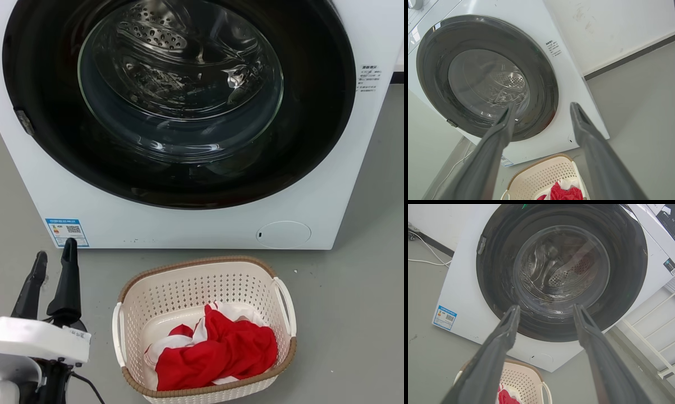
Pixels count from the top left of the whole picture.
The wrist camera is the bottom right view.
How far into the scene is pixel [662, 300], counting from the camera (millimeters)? 1511 mm
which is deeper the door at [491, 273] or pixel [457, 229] Pixel [457, 229]
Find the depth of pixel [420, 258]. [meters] 0.825 m
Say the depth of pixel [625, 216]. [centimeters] 30.4 cm
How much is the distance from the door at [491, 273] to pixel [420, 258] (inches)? 29.3 in
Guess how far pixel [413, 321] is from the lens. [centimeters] 56.2 cm
